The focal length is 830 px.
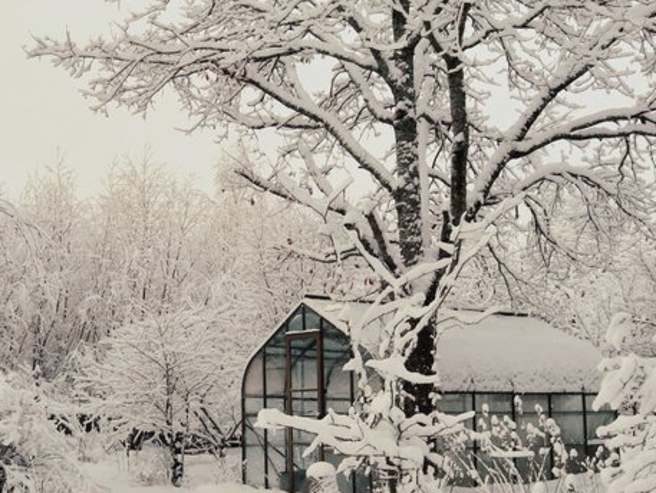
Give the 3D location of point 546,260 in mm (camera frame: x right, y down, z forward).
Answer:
(2818, 198, 11094)

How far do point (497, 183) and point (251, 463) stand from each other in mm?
7422

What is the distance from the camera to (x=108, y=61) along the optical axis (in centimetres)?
921

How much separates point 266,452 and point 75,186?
16349mm

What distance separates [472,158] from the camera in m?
11.9

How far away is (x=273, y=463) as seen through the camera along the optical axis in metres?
15.0

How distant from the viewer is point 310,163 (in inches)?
272

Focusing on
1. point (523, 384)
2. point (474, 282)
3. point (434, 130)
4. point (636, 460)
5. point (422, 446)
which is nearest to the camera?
point (636, 460)

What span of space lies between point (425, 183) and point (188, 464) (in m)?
16.8

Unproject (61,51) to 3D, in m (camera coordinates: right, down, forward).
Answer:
(-3.00, -2.19, 9.10)

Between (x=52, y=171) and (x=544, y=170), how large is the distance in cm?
2163

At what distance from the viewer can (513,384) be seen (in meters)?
14.9

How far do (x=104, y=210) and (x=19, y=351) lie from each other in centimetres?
809

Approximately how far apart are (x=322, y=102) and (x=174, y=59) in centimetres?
325

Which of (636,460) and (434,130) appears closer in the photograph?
(636,460)

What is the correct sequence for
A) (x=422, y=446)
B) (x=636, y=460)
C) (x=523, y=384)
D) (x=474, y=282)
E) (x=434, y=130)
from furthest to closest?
(x=474, y=282), (x=523, y=384), (x=434, y=130), (x=422, y=446), (x=636, y=460)

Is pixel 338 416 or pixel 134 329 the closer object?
pixel 338 416

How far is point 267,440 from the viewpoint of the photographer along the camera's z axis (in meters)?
15.1

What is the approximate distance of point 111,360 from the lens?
18.6 m

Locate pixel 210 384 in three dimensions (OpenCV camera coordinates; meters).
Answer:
(-2.63, 3.07, 18.11)

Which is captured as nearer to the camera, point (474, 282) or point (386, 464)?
point (386, 464)

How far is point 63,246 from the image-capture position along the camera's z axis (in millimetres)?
23564

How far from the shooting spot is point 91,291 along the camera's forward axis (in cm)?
2492
